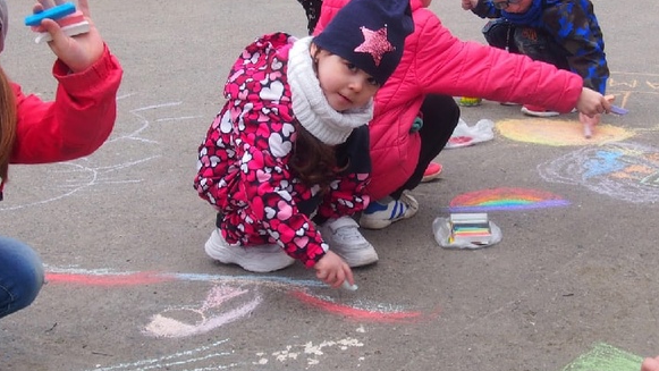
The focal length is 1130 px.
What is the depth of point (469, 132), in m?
5.30
